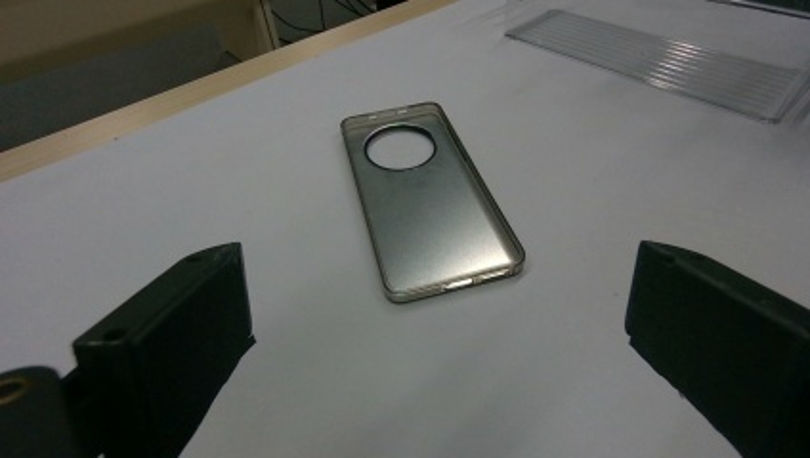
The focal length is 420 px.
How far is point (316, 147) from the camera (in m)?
0.318
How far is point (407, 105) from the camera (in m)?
0.355
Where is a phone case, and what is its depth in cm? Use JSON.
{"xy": [430, 199], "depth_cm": 27.3}
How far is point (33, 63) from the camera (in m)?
1.212
